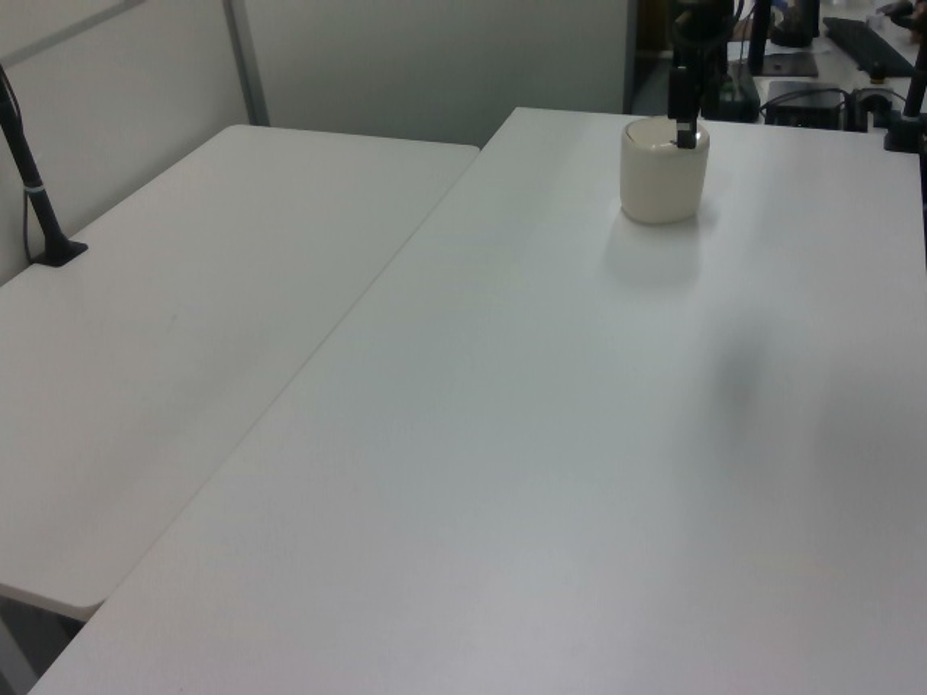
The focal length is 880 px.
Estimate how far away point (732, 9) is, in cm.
98.0
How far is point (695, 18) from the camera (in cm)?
97.0
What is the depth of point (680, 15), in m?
0.977
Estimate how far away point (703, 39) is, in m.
0.983
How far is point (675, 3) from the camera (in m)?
0.991
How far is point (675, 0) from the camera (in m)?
0.999
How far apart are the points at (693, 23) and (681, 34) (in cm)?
1.8
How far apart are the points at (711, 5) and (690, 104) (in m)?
0.107
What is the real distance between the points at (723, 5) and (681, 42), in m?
0.058
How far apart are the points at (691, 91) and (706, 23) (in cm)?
7.3
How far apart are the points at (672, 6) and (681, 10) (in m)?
0.015
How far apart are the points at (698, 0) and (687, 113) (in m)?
0.119
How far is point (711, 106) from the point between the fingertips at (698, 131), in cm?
4.6
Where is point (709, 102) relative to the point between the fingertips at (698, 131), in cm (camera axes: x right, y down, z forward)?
1.7, -4.1, 1.8
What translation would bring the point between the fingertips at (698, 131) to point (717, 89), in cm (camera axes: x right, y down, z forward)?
2.4, -5.3, 0.4
